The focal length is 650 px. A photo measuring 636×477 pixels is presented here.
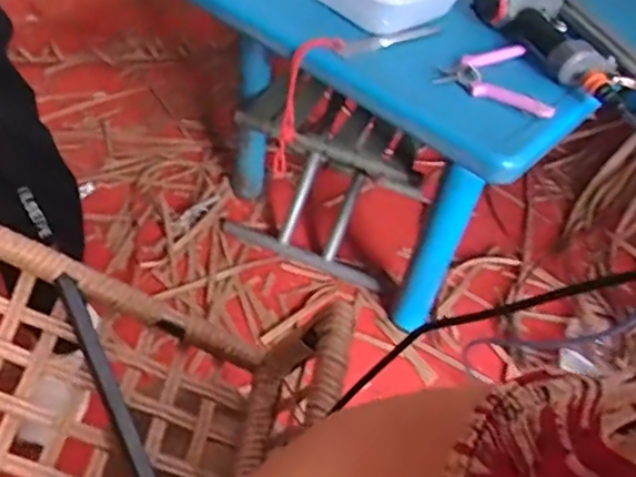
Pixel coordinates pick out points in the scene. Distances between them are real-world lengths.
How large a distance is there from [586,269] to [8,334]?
1374 millimetres

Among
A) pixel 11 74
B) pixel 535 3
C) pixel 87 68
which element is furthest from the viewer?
pixel 87 68

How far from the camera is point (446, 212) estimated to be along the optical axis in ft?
3.916

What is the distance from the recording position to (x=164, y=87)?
1669 mm

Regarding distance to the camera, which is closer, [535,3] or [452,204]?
[535,3]

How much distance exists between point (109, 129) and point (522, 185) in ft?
3.544

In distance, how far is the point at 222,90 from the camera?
1.759 meters

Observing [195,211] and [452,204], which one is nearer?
[452,204]

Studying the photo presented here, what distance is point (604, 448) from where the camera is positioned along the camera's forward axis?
23.8 cm

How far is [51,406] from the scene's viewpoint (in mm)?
485

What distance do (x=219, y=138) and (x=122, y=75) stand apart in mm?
324

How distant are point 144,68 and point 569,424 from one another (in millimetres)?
1632

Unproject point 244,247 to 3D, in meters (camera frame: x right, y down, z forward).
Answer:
(-0.152, 0.019, 1.332)

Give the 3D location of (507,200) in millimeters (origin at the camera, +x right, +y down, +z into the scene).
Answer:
(471, -99, 1684)

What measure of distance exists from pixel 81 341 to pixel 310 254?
2.794ft

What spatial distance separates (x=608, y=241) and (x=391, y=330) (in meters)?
0.689

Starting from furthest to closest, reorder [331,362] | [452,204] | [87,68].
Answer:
1. [87,68]
2. [452,204]
3. [331,362]

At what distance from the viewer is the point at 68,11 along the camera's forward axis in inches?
78.28

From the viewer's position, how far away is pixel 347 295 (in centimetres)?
130.3

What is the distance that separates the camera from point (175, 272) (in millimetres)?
1237

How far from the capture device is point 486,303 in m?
1.409

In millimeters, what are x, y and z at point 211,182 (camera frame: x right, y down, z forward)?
(-242, -127, 1456)

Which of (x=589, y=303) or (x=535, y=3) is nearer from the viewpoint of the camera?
(x=535, y=3)
